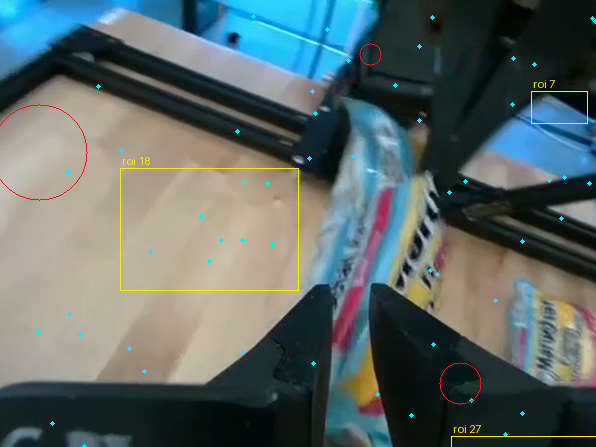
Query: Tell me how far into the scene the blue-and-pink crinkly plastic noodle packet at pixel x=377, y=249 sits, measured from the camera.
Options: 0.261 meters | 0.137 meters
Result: 0.137 meters
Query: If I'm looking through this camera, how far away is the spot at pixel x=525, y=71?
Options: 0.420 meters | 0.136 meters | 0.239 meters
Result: 0.136 meters
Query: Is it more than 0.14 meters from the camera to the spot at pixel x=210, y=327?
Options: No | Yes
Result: Yes
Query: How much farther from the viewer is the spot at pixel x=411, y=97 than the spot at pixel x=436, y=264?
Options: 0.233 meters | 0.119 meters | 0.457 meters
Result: 0.233 meters
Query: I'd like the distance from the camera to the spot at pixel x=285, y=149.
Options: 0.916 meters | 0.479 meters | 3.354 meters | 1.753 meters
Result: 0.479 meters
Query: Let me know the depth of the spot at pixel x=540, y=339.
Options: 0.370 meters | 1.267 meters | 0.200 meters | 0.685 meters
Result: 0.370 meters
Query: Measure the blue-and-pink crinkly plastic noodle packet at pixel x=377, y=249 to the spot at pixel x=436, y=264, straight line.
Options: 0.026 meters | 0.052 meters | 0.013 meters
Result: 0.026 meters
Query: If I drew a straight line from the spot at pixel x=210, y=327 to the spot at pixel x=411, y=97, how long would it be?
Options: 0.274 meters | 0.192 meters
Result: 0.274 meters
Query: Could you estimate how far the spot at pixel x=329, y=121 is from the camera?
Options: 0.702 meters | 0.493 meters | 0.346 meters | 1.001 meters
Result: 0.493 meters
